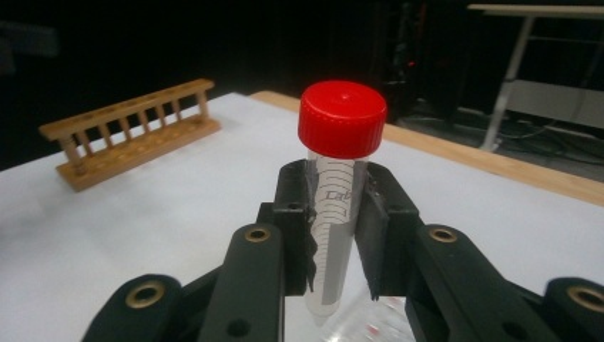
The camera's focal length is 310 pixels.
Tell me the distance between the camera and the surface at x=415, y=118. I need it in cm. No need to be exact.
Its depth is about 204cm.

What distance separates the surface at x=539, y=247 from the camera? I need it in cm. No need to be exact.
I'd estimate 30cm.

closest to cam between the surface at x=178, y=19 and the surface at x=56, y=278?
The surface at x=56, y=278 sits closer.

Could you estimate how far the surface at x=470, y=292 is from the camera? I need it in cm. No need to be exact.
The depth is 5cm.

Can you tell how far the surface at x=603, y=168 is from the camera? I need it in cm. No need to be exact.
146cm or so.

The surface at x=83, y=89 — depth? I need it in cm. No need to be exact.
Looks like 102cm.

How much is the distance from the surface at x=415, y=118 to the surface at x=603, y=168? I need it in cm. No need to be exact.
Somewhere around 95cm.

